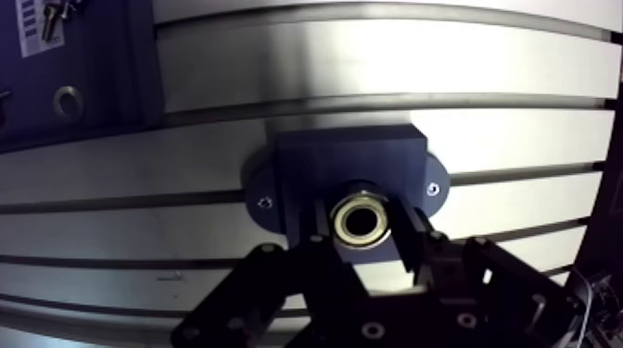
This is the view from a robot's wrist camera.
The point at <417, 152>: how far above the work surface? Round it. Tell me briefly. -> It's 1 inch up.
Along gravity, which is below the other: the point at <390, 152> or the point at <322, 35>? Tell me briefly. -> The point at <322, 35> is lower.
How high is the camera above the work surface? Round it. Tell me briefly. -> It's 7 inches up.
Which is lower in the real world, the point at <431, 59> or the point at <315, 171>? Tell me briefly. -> It's the point at <431, 59>.
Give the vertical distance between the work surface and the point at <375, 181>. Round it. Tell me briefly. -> Its height is 1 inch.
